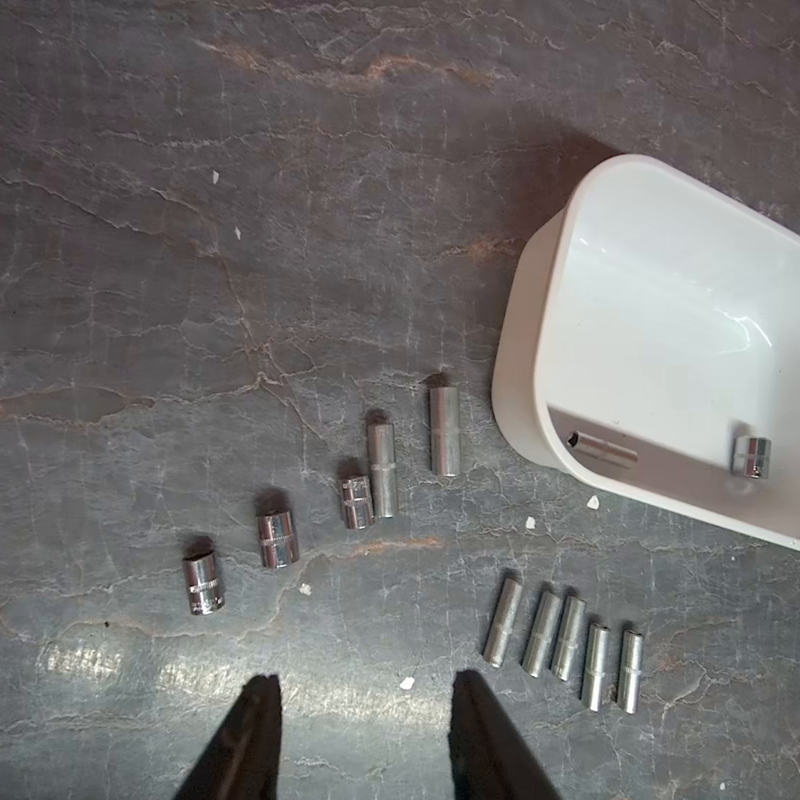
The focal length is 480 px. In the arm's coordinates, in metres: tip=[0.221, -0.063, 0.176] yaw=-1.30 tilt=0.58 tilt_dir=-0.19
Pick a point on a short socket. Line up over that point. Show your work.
Short socket: at (276, 523)
Going straight down, the gripper lands at: (280, 546)
Offset right in the image ≈ -0.002 m
Offset up in the image ≈ 0.010 m
Image right, in the arm's axes = (cos(yaw), sin(yaw)) = (cos(-1.30), sin(-1.30)) = (0.267, -0.964)
Image up, in the arm's axes = (-sin(yaw), cos(yaw)) = (0.964, 0.267)
Move = offset right × image right + offset up × image up = -0.002 × (0.267, -0.964) + 0.010 × (0.964, 0.267) = (0.009, 0.005) m
Goal = tip + move = (0.221, -0.063) + (0.009, 0.005) = (0.230, -0.058) m
Distance to move = √(0.009² + 0.005²) = 0.010 m
Lined up already (within 0.02 m)? 0.010 < 0.02, so yes
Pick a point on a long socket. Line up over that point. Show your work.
Long socket: at (504, 615)
Going straight down, the gripper lands at: (280, 546)
Offset right in the image ≈ 0.132 m
Offset up in the image ≈ -0.048 m
Image right, in the arm's axes = (cos(yaw), sin(yaw)) = (cos(-1.30), sin(-1.30)) = (0.267, -0.964)
Image up, in the arm's axes = (-sin(yaw), cos(yaw)) = (0.964, 0.267)
Move = offset right × image right + offset up × image up = 0.132 × (0.267, -0.964) + (-0.048) × (0.964, 0.267) = (-0.011, -0.140) m
Goal = tip + move = (0.221, -0.063) + (-0.011, -0.140) = (0.210, -0.203) m
Distance to move = √((-0.011)² + (-0.140)²) = 0.140 m
Lined up already (within 0.02 m)? 0.140 ≥ 0.02, so no
